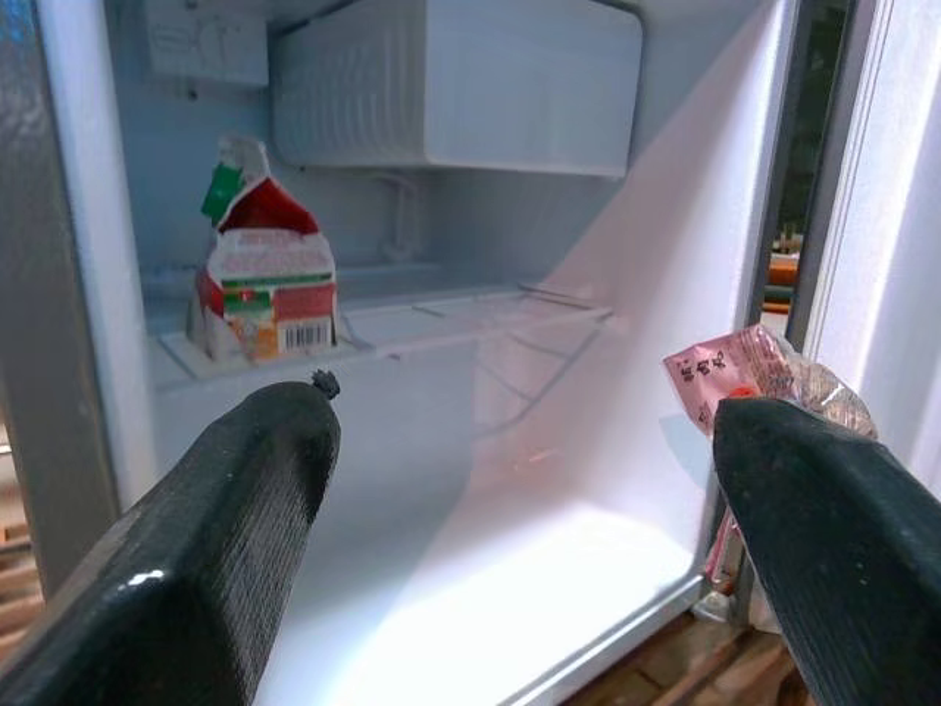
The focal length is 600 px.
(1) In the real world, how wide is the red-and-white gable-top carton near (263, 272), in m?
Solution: Maybe 0.063 m.
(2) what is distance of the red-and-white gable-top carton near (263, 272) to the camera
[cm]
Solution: It's about 32.5 cm away.
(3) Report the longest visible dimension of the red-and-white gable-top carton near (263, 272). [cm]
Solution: Somewhere around 11.3 cm.
